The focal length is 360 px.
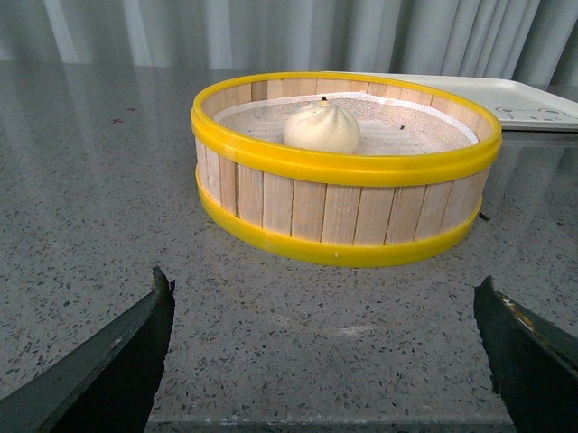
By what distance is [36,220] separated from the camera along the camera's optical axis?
0.769 ft

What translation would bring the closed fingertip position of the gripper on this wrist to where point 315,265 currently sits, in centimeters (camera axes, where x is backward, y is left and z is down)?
(-10.6, -0.7, 0.4)

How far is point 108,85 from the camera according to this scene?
0.569m

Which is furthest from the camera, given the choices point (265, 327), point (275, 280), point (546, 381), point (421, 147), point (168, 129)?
point (168, 129)

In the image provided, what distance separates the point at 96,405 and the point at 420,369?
0.422 feet

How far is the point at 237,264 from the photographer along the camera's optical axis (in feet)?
0.677

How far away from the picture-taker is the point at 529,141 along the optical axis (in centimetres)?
42.5

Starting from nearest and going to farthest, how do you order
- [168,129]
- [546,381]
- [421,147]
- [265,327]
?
1. [546,381]
2. [265,327]
3. [421,147]
4. [168,129]

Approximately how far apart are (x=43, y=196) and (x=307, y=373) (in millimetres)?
233

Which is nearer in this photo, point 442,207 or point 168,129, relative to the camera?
point 442,207

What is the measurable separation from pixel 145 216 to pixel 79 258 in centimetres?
5.3

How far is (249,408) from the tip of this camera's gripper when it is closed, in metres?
0.064

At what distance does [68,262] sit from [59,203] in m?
0.075

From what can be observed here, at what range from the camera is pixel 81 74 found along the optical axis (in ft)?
2.052

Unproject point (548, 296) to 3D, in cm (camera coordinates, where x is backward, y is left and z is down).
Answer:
(-19.5, -14.2, 4.1)

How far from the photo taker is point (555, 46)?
693 mm

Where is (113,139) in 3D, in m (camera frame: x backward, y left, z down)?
(-0.363, 0.178, -0.084)

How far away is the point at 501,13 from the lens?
0.660 m

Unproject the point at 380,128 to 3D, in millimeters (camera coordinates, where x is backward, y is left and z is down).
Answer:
(-341, -87, -88)

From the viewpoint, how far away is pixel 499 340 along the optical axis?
0.088 meters

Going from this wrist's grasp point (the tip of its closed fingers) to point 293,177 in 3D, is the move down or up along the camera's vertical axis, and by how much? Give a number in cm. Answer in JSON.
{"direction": "up", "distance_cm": 4.4}

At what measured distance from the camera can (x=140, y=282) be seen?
0.189 m

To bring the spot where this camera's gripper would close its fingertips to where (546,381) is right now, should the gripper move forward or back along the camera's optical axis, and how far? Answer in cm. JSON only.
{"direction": "back", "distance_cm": 2.7}

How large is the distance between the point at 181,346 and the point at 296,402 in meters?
0.055

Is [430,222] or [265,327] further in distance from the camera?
[430,222]

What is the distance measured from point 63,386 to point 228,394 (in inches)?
3.41

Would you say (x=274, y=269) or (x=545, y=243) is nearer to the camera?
(x=274, y=269)
